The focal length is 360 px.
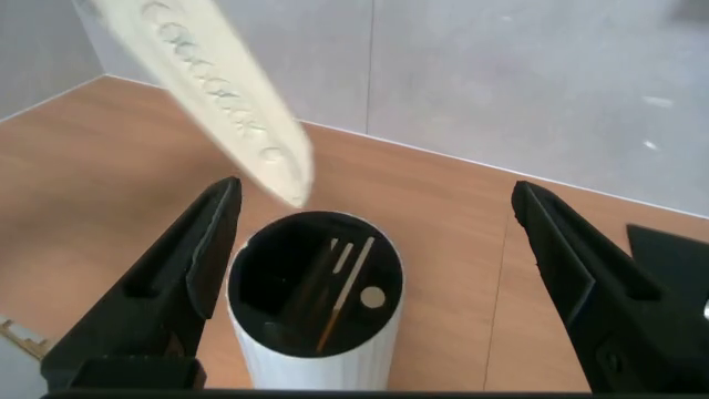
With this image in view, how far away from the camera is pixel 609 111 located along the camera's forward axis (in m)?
0.581

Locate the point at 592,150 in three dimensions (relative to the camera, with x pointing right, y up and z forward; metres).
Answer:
(0.423, 0.088, 0.631)

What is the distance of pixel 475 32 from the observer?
1.928ft

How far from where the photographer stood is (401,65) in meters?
0.671

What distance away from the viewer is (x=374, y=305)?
11.37 inches

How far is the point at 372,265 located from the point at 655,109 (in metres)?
0.549

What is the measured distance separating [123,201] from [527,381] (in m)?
0.727

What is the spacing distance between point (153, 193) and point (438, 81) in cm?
58.2

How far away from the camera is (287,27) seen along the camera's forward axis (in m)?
0.716

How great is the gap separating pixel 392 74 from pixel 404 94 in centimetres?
4.5

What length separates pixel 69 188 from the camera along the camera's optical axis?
0.711 meters

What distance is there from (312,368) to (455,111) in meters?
0.566

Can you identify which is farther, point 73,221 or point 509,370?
point 73,221

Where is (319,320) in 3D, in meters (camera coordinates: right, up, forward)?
(-0.024, -0.093, 0.278)

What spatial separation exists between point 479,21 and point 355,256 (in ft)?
1.528

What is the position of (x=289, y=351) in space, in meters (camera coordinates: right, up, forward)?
(-0.043, -0.107, 0.254)

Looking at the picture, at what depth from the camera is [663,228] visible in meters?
0.631

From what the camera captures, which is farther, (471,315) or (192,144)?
(192,144)

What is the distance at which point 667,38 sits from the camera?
49.6 cm

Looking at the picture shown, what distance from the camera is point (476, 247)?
59.8 centimetres

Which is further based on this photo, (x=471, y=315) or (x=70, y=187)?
(x=70, y=187)
